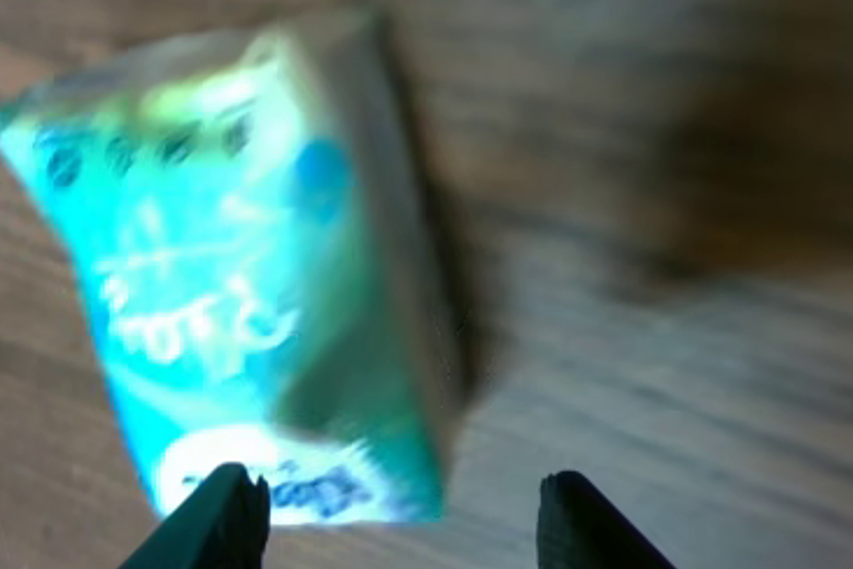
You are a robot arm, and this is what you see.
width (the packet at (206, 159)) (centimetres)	5.0
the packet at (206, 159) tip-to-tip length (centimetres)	7.1
